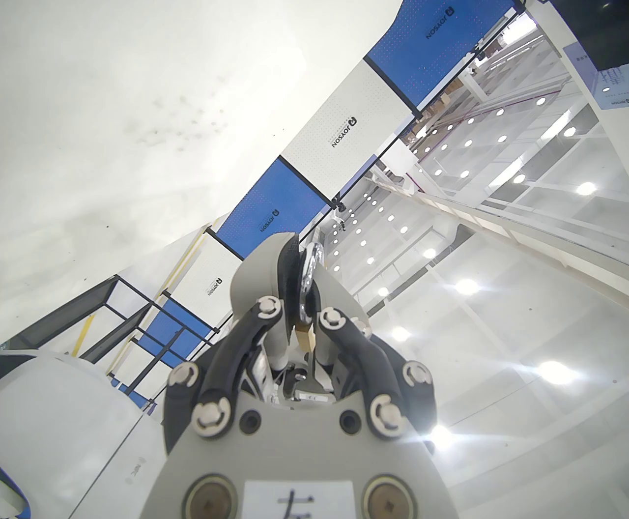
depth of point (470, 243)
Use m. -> 9.01 m.
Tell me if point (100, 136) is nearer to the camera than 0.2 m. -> Yes.
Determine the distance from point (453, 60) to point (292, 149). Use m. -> 2.06 m.
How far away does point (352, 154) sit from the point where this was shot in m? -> 2.98 m.
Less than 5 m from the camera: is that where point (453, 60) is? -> Yes.
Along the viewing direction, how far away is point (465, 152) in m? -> 10.42 m.
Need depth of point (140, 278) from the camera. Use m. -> 2.87 m.
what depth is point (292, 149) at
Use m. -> 3.07 m.
